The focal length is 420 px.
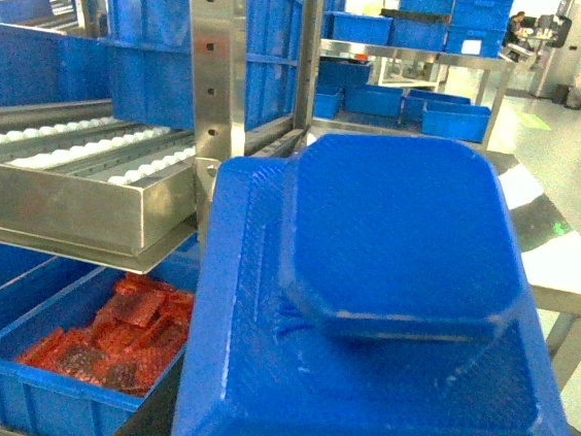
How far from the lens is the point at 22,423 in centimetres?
74.0

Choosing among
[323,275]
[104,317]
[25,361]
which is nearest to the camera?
[323,275]

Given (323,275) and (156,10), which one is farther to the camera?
(156,10)

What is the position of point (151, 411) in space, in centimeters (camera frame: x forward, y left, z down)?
(7.0, 2.3, 3.3)

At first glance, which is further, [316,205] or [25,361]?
[25,361]

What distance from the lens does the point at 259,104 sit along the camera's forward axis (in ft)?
3.217

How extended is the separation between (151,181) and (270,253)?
0.430 meters

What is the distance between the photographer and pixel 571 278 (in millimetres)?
580

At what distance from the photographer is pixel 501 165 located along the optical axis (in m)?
0.981

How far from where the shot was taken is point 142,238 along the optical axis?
462 millimetres

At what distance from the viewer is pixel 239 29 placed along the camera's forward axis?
1.636 ft

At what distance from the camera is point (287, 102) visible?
3.949 feet

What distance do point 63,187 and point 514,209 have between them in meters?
0.720

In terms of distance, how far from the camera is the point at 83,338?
2.945 ft

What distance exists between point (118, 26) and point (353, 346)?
101.9 centimetres

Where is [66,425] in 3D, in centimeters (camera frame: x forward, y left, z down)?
(71.4, 38.9, 36.1)

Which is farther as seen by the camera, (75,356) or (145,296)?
(145,296)

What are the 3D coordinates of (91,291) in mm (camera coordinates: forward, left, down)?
(998, 477, 176)

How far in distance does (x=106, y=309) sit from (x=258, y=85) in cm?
64.2

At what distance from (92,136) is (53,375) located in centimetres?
46.7

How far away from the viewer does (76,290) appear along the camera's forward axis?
0.949 metres

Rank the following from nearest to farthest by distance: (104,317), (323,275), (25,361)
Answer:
(323,275) → (25,361) → (104,317)

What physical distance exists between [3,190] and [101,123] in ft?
1.582
